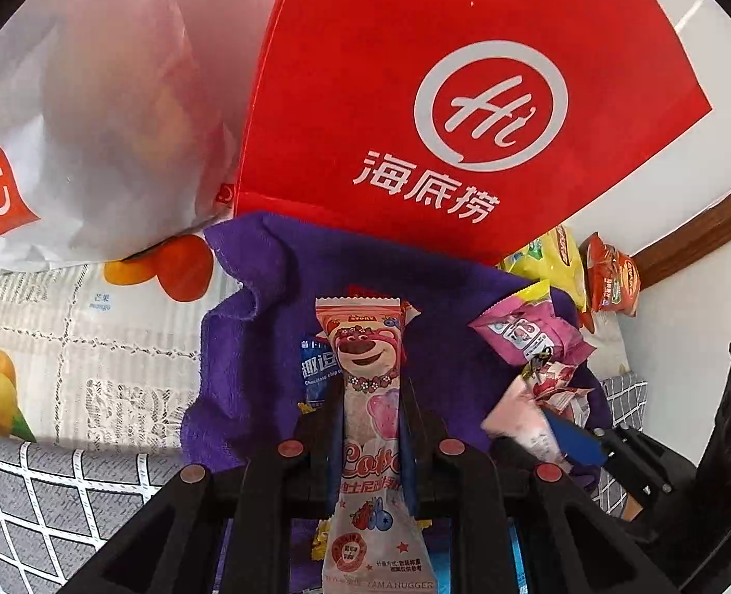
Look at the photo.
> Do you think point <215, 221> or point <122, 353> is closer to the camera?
point <122, 353>
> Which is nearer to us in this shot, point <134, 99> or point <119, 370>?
point <134, 99>
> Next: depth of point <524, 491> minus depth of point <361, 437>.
about -3.7 cm
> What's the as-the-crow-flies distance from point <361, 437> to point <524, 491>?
about 5.6 cm
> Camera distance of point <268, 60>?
about 10.2 cm
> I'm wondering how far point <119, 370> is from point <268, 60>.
about 18.2 cm
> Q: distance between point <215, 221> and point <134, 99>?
about 12.6 cm
